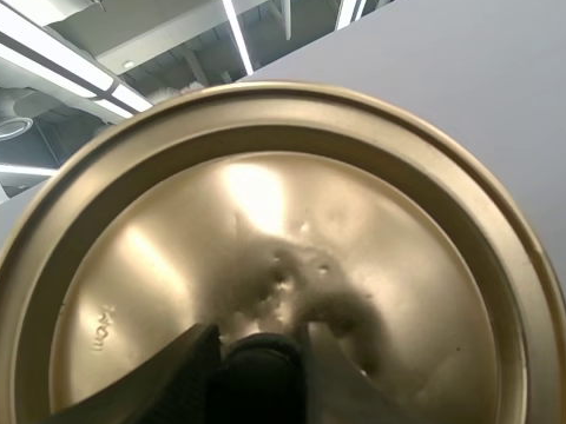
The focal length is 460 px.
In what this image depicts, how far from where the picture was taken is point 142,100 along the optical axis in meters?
3.70

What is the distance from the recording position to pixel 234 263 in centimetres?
15.1

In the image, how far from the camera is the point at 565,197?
0.43m

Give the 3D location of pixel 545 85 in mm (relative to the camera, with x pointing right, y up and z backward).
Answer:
(247, 120, -420)

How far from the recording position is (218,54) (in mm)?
3938

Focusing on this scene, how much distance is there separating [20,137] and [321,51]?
4256mm

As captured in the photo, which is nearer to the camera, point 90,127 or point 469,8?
point 469,8

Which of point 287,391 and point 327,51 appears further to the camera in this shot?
point 327,51

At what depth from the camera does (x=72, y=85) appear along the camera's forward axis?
2941mm

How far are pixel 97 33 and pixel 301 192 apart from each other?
3601 millimetres

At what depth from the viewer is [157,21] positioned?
3.40 meters

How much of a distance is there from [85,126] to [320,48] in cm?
399.0

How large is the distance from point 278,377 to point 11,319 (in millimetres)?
93

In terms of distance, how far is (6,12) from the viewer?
2.03 metres

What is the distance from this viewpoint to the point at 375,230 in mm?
150

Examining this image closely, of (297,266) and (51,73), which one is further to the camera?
(51,73)

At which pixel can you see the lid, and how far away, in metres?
(282, 226), 0.152 metres

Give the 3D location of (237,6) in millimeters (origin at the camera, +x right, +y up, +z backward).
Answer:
(-350, 1615, -3710)
